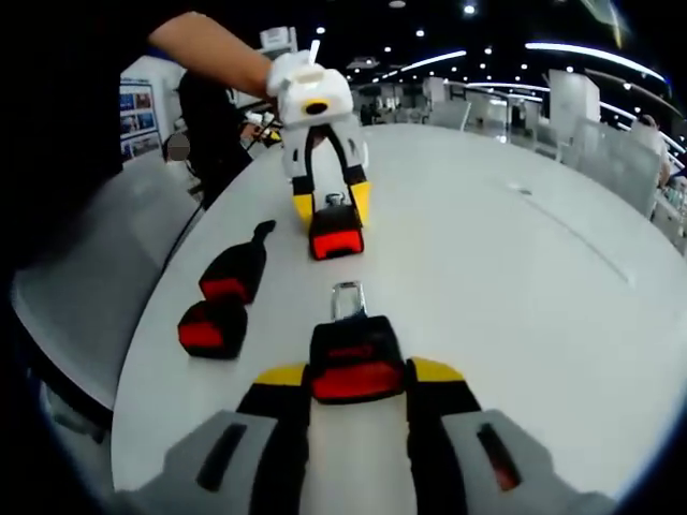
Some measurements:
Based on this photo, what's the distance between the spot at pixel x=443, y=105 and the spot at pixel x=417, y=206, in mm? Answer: 1614 mm
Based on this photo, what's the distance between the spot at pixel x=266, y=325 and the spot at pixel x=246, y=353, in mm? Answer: 28 mm
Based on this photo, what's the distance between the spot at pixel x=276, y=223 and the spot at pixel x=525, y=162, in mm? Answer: 694 mm
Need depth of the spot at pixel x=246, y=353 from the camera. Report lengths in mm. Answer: 142 mm
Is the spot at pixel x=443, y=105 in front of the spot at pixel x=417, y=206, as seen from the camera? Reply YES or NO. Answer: NO
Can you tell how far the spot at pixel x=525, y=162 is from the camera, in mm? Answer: 479 mm
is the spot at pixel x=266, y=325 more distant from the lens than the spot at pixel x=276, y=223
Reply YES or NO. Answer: NO
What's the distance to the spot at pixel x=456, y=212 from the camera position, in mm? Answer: 263 mm
